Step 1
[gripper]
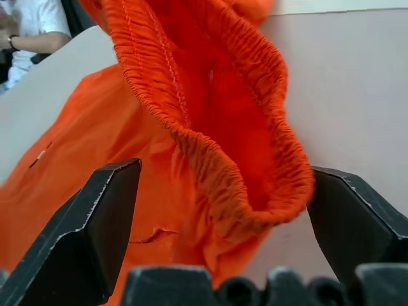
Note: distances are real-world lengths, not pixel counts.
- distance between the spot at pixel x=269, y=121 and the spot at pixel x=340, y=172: 2.9 cm.
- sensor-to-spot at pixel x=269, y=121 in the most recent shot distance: 9.1 cm.
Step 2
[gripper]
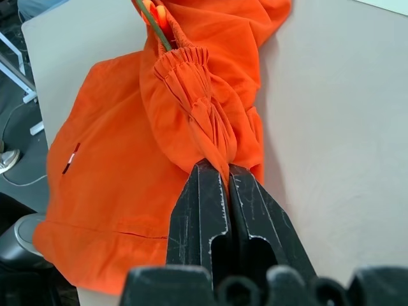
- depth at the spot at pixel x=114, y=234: 17.9 cm.
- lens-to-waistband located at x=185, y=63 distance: 10.4 cm.
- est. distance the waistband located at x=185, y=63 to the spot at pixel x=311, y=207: 14.0 cm.
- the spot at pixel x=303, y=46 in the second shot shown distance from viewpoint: 25.8 cm.
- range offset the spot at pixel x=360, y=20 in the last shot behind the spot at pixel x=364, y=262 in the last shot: 9.4 cm.
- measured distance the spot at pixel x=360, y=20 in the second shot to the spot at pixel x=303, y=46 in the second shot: 6.1 cm.
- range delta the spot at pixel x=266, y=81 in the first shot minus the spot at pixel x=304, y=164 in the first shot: 2.9 cm.
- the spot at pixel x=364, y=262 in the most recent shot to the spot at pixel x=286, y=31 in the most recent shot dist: 23.4 cm.
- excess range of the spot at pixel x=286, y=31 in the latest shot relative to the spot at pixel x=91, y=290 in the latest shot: 10.3 cm.
